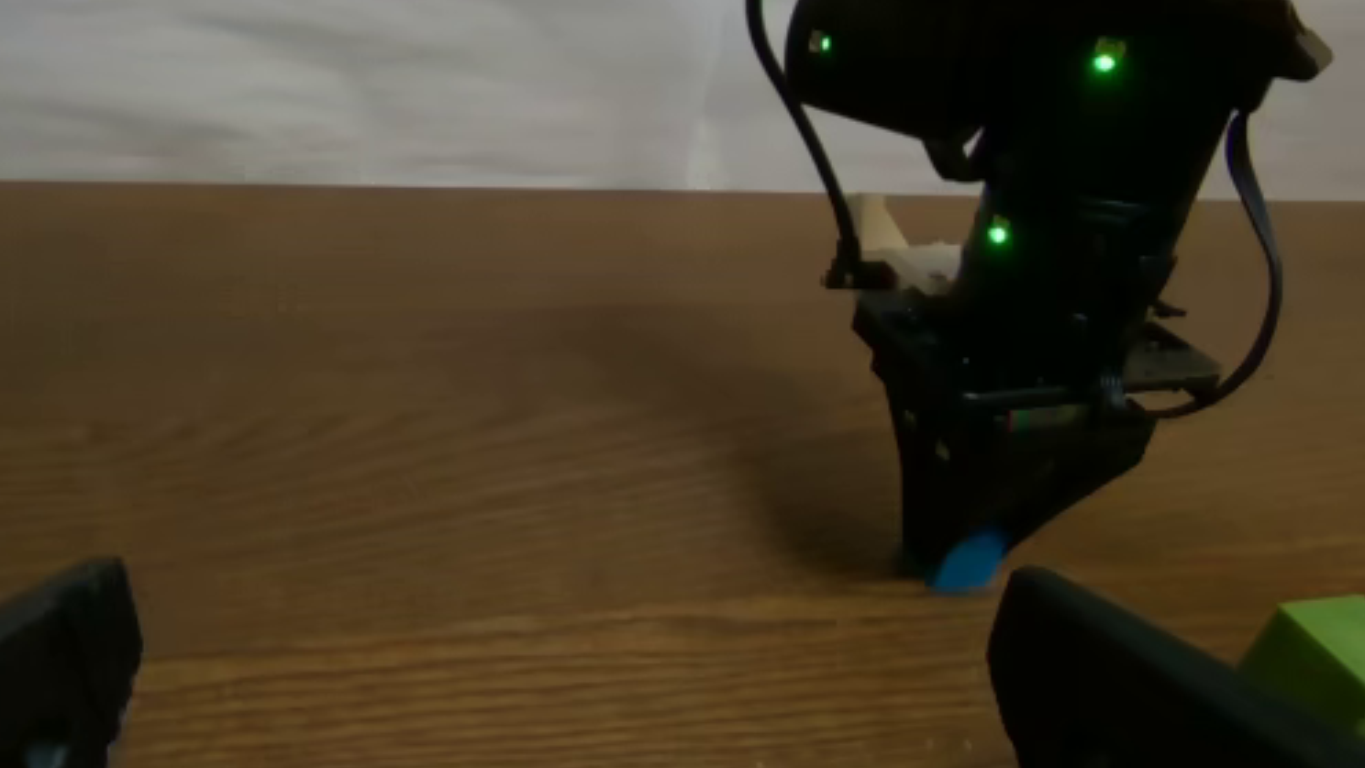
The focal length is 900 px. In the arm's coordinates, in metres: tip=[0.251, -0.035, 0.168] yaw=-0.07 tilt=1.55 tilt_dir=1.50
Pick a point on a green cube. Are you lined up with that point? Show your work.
Green cube: at (1333, 656)
Spot straight below the gripper: below the image
Error right in the image ≈ 0.197 m
Error up in the image ≈ 0.095 m
Image right, in the arm's axes = (cos(yaw), sin(yaw)) = (cos(-0.07), sin(-0.07)) = (0.998, -0.070)
Image up, in the arm's axes = (-sin(yaw), cos(yaw)) = (0.070, 0.998)
Move = error right · image right + error up · image up = 0.197 · (0.998, -0.070) + 0.095 · (0.070, 0.998) = (0.203, 0.081) m
New position = tip + move = (0.251, -0.035) + (0.203, 0.081) = (0.454, 0.046) m
Length of the move = √(0.203² + 0.081²) = 0.219 m
Lined up (within 0.02 m)? 0.219 ≥ 0.02, so no
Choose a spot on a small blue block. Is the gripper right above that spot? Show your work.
Small blue block: at (967, 568)
Spot straight below the gripper: below the image
Error right in the image ≈ 0.165 m
Error up in the image ≈ 0.195 m
Image right, in the arm's axes = (cos(yaw), sin(yaw)) = (cos(-0.07), sin(-0.07)) = (0.998, -0.070)
Image up, in the arm's axes = (-sin(yaw), cos(yaw)) = (0.070, 0.998)
Move = error right · image right + error up · image up = 0.165 · (0.998, -0.070) + 0.195 · (0.070, 0.998) = (0.178, 0.183) m
New position = tip + move = (0.251, -0.035) + (0.178, 0.183) = (0.429, 0.148) m
Length of the move = √(0.178² + 0.183²) = 0.255 m
Lined up (within 0.02 m)? 0.255 ≥ 0.02, so no
